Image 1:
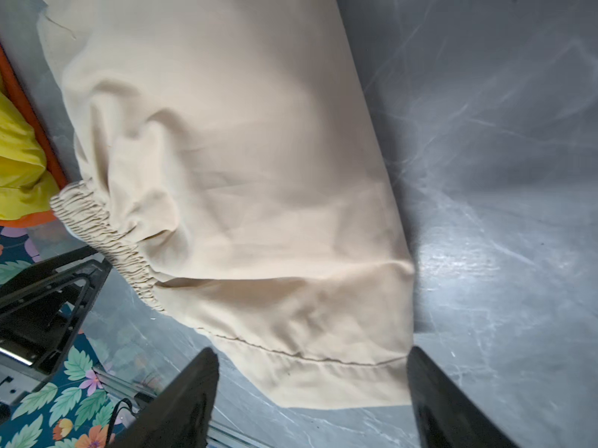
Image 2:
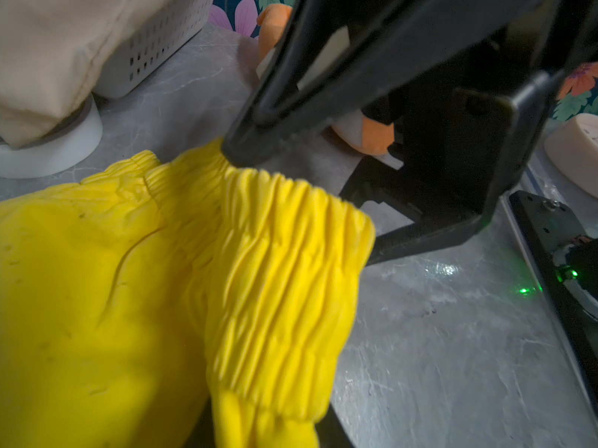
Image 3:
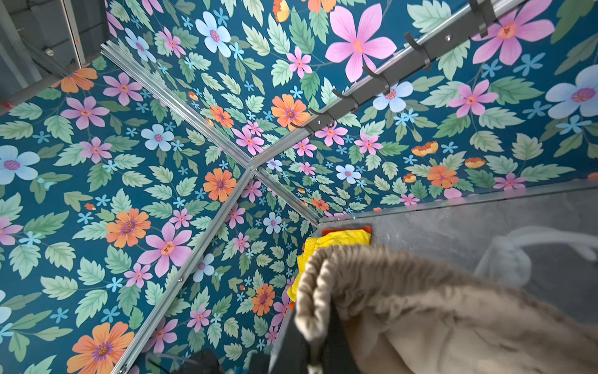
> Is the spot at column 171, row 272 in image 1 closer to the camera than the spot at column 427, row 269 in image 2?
Yes.
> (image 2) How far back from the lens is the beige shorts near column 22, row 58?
Approx. 9.6 cm.
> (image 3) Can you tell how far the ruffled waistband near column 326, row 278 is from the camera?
Approx. 8.3 cm.
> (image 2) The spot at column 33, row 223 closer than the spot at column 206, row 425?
No.
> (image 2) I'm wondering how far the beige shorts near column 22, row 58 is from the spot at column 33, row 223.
Approx. 7.2 cm.
